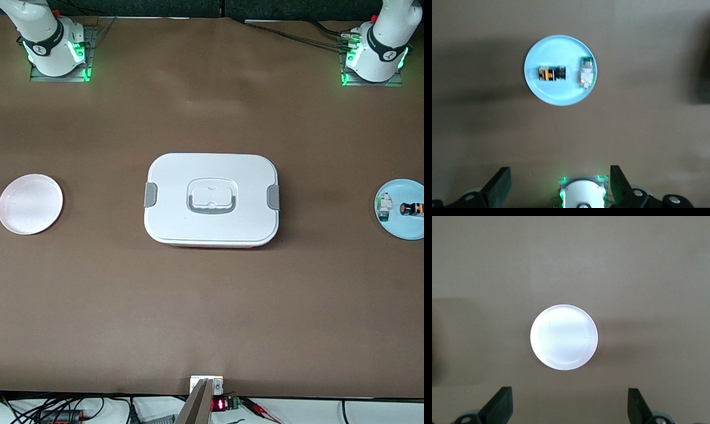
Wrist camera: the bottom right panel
> Is the empty pink plate near x=564, y=336 left or right of the robot hand?
Left
> How much approach distance remains between the fingertips and the empty pink plate near x=564, y=336? Use cm.
39.2 cm
